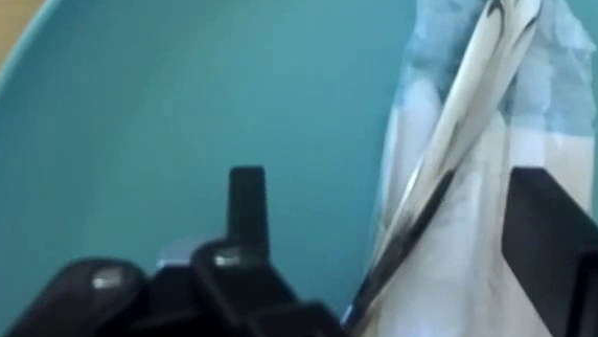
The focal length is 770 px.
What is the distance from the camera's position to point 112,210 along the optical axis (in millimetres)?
176

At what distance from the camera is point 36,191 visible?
168 millimetres

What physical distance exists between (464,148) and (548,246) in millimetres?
42

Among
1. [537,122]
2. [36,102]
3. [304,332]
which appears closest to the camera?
[304,332]

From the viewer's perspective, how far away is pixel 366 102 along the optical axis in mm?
191

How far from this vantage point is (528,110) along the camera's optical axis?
0.188m

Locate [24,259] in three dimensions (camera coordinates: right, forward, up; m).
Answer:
(-0.061, 0.167, -0.020)

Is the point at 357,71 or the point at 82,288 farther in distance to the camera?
the point at 357,71

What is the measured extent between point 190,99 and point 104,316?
0.275 ft

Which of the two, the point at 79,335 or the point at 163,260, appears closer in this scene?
the point at 79,335

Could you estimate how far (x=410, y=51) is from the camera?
193 mm

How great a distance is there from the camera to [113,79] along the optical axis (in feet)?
0.573

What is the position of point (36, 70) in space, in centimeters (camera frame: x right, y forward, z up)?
(-5.8, 16.4, 2.2)

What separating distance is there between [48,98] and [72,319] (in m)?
0.076

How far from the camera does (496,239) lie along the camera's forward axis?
7.12 inches

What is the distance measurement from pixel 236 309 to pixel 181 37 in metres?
0.091

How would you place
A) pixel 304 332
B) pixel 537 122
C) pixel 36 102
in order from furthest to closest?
1. pixel 537 122
2. pixel 36 102
3. pixel 304 332

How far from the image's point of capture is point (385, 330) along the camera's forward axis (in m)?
0.176

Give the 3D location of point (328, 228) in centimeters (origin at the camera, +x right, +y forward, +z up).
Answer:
(0.7, 18.8, -1.4)

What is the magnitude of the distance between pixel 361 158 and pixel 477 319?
0.046 metres

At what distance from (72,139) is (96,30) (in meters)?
0.025

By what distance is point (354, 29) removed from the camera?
19.1 centimetres

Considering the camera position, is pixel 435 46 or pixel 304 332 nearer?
pixel 304 332
